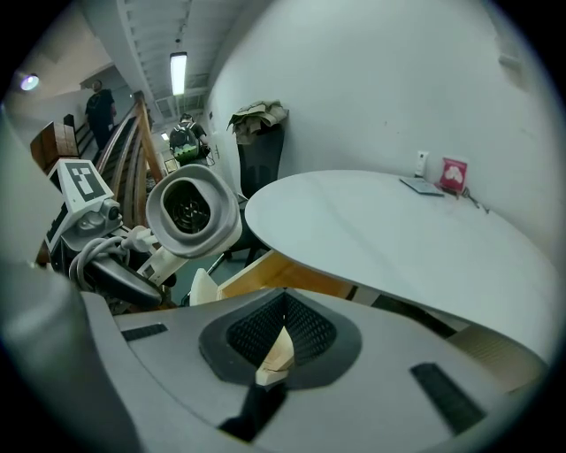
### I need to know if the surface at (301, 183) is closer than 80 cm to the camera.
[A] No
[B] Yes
[B]

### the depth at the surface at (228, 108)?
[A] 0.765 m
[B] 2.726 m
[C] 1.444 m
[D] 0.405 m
[C]

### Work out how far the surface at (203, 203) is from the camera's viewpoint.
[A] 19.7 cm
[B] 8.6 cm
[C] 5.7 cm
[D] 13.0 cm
[B]

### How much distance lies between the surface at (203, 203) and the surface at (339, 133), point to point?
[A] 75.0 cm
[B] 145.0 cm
[A]

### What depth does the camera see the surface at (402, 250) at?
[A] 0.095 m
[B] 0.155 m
[B]

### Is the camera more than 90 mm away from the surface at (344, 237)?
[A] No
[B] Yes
[B]

